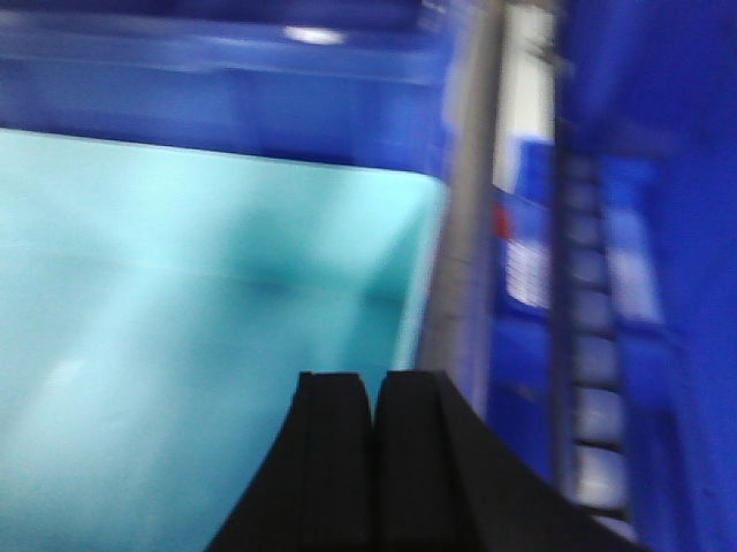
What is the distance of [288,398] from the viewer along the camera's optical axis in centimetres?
34.0

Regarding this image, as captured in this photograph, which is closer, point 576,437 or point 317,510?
point 317,510

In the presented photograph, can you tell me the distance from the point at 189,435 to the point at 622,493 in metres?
0.227

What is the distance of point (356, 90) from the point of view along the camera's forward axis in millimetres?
284

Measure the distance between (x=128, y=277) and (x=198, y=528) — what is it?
16.8 cm

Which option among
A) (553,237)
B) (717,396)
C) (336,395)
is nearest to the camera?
(336,395)

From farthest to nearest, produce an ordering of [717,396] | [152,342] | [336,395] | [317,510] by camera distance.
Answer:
[152,342], [717,396], [336,395], [317,510]

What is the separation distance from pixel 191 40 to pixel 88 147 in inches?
3.79

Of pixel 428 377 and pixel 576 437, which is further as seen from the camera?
pixel 576 437

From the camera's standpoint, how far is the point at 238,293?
35.6cm

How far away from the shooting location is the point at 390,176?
0.298m

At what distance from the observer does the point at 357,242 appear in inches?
12.87

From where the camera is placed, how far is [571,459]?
31.2 centimetres

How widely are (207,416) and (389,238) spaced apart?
0.461 ft

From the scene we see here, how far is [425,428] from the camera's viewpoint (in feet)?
0.318

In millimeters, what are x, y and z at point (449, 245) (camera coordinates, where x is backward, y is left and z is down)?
(-370, -53, -8)

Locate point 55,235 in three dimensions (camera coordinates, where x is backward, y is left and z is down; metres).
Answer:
(-0.380, 0.206, -0.015)

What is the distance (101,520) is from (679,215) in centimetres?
37.5

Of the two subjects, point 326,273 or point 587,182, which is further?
point 587,182

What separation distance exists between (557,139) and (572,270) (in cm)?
13.5

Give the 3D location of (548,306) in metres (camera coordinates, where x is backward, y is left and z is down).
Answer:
(-0.418, -0.132, 0.036)

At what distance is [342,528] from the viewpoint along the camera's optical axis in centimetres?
7.3

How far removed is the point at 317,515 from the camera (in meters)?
0.075
